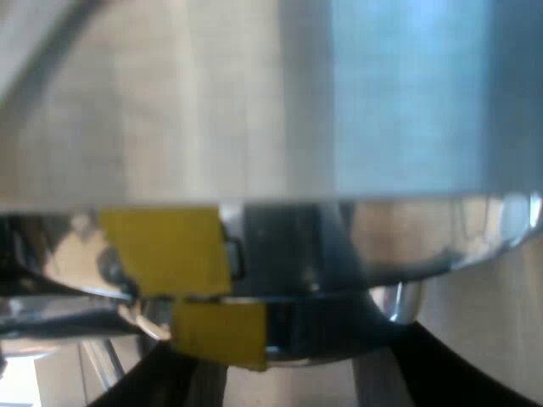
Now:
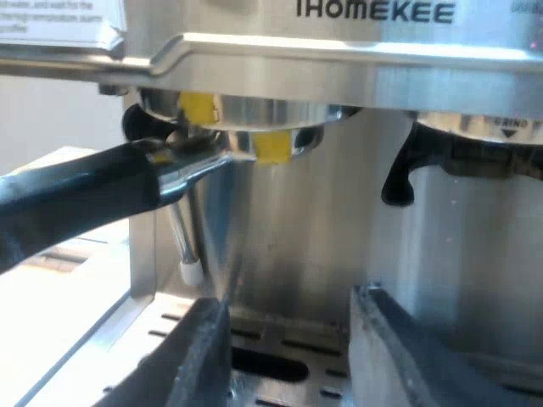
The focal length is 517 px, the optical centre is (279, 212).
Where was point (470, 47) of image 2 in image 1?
out of view
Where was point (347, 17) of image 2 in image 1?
out of view
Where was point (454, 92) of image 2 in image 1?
out of view
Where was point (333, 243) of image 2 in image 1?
out of view
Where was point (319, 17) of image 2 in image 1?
out of view
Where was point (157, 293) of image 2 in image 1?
out of view
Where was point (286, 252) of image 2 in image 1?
out of view
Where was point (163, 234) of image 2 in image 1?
out of view
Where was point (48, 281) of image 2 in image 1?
out of view
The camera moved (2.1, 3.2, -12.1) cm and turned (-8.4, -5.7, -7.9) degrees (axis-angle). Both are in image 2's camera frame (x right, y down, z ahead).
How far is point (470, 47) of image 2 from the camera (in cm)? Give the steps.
Match in image 1: out of view, so can't triangulate
Depth ≈ 13.1 cm
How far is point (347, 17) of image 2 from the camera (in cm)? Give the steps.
Match in image 1: out of view, so can't triangulate
Depth ≈ 13.7 cm
